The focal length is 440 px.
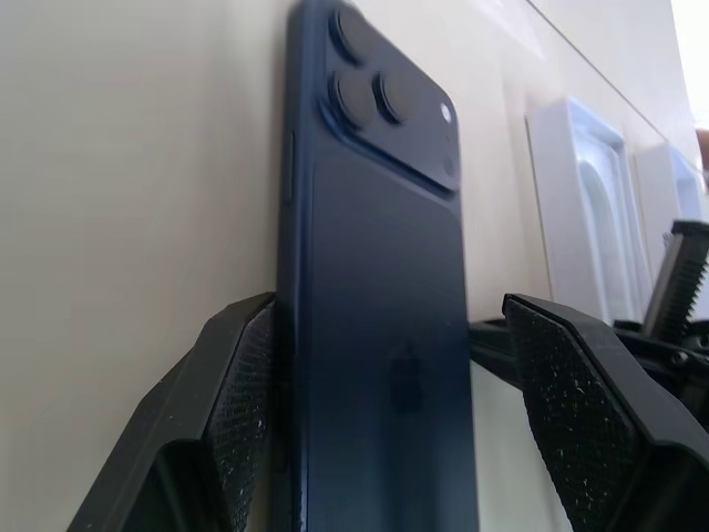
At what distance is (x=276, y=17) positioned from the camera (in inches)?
4.77

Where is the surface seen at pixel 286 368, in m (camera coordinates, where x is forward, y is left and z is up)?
(0.093, 0.014, -0.021)

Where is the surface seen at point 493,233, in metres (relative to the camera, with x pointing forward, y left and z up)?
(0.199, -0.064, 0.016)

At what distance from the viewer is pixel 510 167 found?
0.220 m

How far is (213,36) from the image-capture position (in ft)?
0.348

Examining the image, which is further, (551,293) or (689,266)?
(551,293)

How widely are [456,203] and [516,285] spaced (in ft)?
0.238

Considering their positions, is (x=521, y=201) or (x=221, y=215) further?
(x=521, y=201)

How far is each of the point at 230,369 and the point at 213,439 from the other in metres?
0.011

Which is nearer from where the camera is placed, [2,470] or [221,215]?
[2,470]

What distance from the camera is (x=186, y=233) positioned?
93 millimetres

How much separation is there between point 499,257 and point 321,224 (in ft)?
0.398

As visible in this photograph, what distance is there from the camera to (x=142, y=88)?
92 millimetres

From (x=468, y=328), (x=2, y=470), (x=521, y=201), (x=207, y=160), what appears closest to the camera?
(x=2, y=470)

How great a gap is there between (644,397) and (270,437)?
0.069 meters

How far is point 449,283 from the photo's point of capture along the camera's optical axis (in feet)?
0.482

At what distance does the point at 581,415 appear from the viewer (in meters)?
0.069

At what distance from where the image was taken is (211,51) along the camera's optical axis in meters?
0.105

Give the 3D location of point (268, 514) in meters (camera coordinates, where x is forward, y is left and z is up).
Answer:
(0.091, 0.018, -0.053)

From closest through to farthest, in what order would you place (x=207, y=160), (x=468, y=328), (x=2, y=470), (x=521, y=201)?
(x=2, y=470), (x=207, y=160), (x=468, y=328), (x=521, y=201)

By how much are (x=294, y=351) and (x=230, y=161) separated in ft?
0.158

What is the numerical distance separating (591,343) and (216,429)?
61 millimetres

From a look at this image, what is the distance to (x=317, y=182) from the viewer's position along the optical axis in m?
0.104
